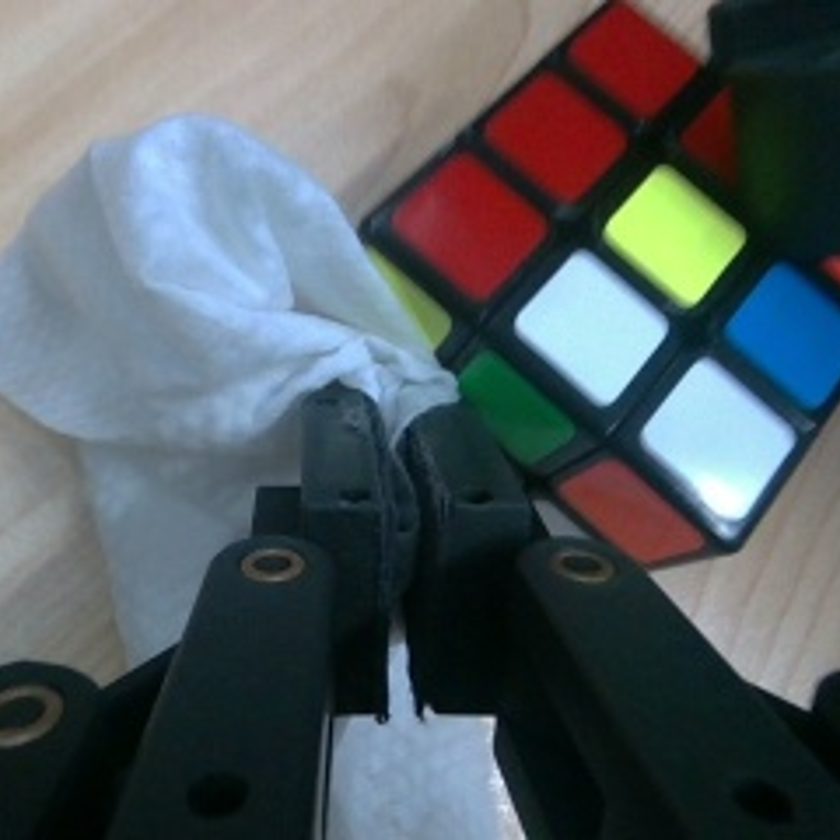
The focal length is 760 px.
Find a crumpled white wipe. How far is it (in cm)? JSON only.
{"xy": [183, 285], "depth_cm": 8.5}
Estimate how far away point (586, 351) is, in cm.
8.8
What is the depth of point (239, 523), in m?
0.097
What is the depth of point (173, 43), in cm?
16.0
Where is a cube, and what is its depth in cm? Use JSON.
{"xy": [624, 295], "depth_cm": 9.0}
